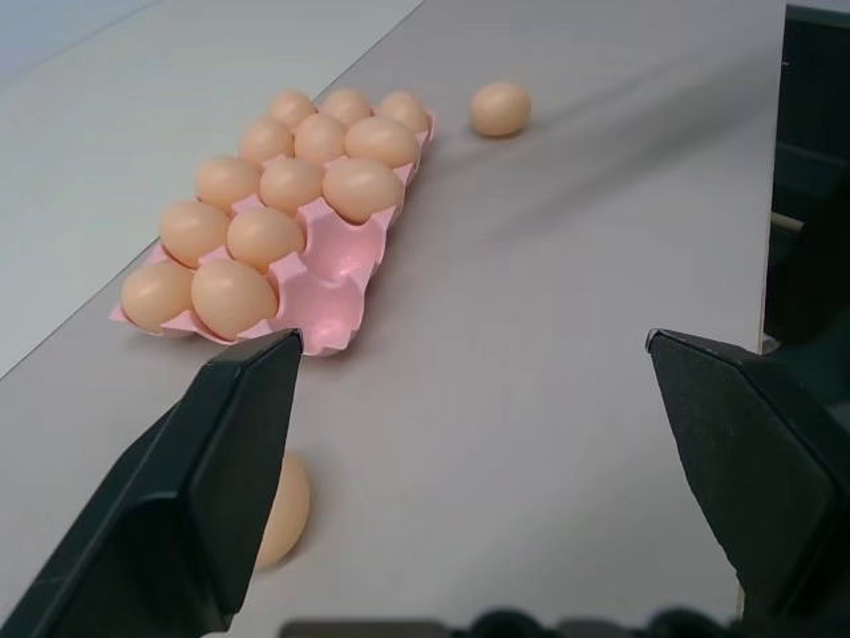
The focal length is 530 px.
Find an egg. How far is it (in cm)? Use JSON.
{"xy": [501, 109], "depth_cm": 37.8}
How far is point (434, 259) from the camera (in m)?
0.322
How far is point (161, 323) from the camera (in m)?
0.270
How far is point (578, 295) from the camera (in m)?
0.288
